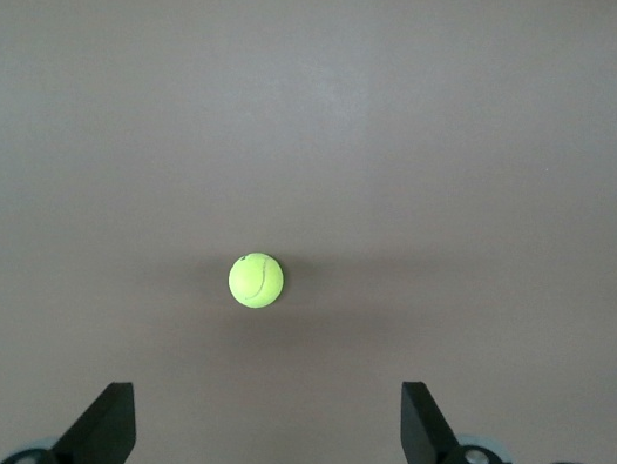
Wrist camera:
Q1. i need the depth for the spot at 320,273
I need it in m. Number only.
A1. 0.593

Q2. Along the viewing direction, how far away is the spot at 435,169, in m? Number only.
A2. 0.570

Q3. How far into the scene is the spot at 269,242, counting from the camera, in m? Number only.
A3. 0.586

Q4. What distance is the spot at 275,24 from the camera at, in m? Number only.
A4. 0.533

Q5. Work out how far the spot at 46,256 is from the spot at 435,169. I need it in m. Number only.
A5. 0.515

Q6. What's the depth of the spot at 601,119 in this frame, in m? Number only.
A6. 0.559

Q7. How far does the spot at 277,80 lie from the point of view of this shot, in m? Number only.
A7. 0.549

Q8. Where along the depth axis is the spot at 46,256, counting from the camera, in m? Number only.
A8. 0.586

